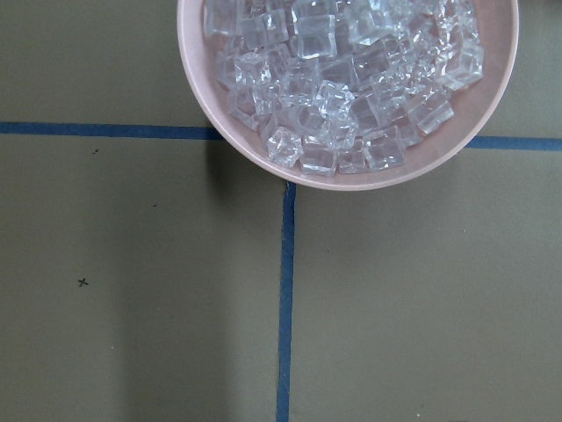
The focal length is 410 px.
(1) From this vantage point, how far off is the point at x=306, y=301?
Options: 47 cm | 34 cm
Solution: 34 cm
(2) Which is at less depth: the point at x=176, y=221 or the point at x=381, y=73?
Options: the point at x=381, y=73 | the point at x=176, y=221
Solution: the point at x=381, y=73
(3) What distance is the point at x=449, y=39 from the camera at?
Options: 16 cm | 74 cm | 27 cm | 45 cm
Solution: 27 cm
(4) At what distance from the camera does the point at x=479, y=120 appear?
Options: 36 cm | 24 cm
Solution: 24 cm
